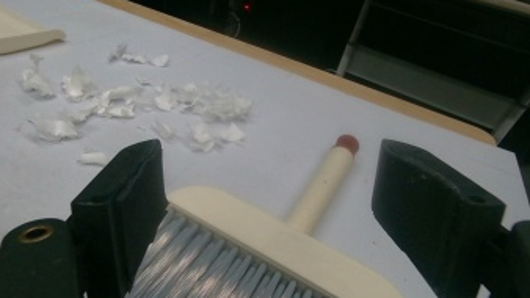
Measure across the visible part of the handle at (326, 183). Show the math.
Actual size ≈ 2.3 cm
Edges: (312, 176), (337, 190)
Size in the image = sqrt((337 - 312)^2 + (190 - 176)^2) = 29 px
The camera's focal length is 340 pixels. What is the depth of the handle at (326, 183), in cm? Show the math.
Depth = focal length * actual size / size in the image = 340 * 2.3 / 29 = 27.0 cm
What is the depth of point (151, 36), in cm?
48.4
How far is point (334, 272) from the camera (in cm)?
20.8
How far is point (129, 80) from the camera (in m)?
0.376
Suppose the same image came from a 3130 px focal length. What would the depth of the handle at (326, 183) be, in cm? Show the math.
Depth = focal length * actual size / size in the image = 3130 * 2.3 / 29 = 248.2 cm
